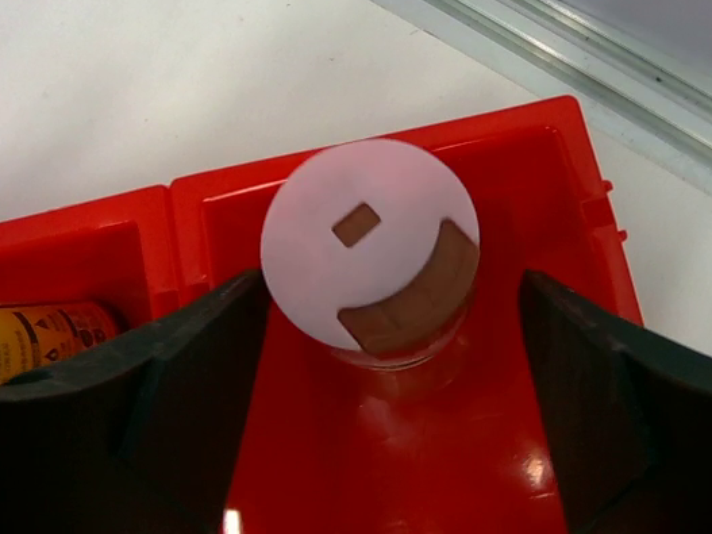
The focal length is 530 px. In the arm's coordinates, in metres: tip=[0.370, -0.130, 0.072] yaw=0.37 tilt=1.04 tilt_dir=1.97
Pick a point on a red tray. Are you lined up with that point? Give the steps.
Red tray: at (351, 449)
Where the gripper would land if it went straight down: (391, 281)
Gap right in the image ≈ -0.020 m
Gap up in the image ≈ -0.061 m
Image right, in the arm's axes = (cos(yaw), sin(yaw)) = (cos(0.37), sin(0.37)) = (0.932, 0.362)
Image up, in the arm's axes = (-sin(yaw), cos(yaw)) = (-0.362, 0.932)
Move = gap right × image right + gap up × image up = -0.020 × (0.932, 0.362) + (-0.061) × (-0.362, 0.932) = (0.003, -0.064) m
New position = tip + move = (0.370, -0.130) + (0.003, -0.064) = (0.373, -0.194) m
Length of the move = √(0.003² + (-0.064)²) = 0.064 m
Lined up (within 0.02 m)? 0.064 ≥ 0.02, so no
